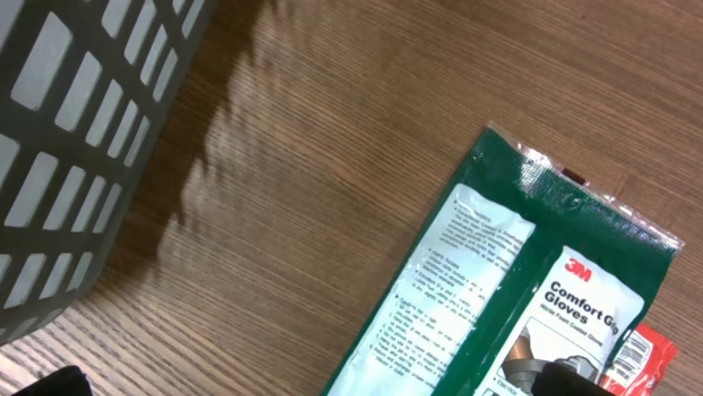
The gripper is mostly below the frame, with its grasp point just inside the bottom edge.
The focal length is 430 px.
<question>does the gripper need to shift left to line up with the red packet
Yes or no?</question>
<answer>No</answer>
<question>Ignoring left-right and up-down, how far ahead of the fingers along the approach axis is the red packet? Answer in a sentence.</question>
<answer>The forward distance from the fingertips along the gripper's axis to the red packet is 11.8cm.</answer>
